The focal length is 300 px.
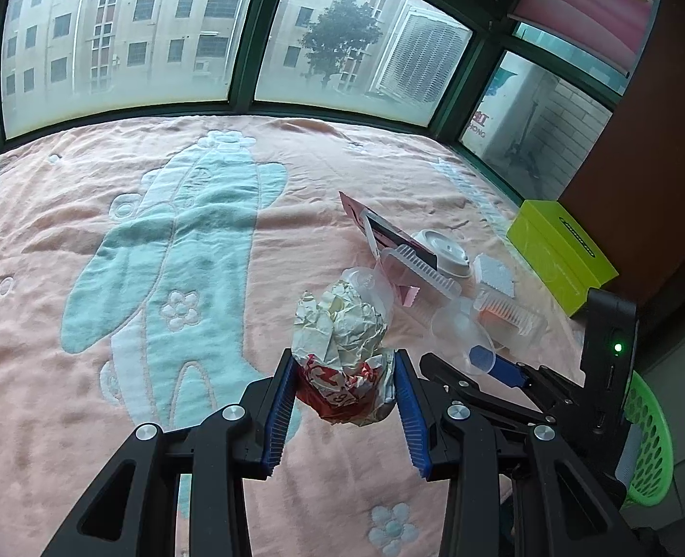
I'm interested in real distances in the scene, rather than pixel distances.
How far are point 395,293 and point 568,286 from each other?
36.1cm

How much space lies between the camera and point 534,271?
1.502ft

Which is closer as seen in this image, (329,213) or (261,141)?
(329,213)

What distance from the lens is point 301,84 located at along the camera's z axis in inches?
22.88

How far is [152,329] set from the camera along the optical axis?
0.203 metres

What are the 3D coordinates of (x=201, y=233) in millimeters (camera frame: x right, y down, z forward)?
(-147, -47, 283)

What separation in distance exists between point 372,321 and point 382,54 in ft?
2.473

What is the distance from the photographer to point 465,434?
0.067 m

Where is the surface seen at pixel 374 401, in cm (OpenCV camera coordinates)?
(1.3, 4.8, 11.0)

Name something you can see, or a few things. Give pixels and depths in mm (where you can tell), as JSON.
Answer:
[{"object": "crumpled paper wrapper", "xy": [340, 335], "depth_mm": 113}, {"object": "green mesh basket", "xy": [647, 442]}]

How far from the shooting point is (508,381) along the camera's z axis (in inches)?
8.07

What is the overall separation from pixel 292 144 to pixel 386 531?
54.9 cm

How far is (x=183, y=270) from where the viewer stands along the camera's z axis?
24.7cm

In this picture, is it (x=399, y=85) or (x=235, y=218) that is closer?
(x=235, y=218)

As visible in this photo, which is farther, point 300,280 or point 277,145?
point 277,145

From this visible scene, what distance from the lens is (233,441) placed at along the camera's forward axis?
0.219ft

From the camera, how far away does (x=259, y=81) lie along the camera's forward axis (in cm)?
52.9

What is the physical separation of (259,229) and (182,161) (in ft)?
0.629
